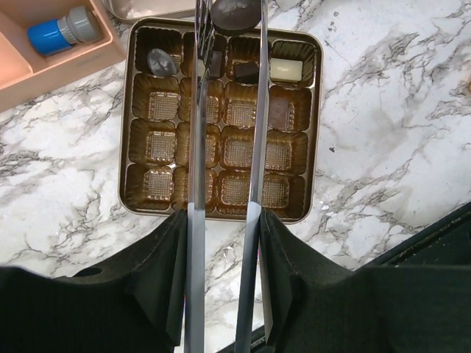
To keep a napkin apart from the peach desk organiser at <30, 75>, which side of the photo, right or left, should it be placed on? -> Right.
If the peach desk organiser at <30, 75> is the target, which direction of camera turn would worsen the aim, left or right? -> Right.
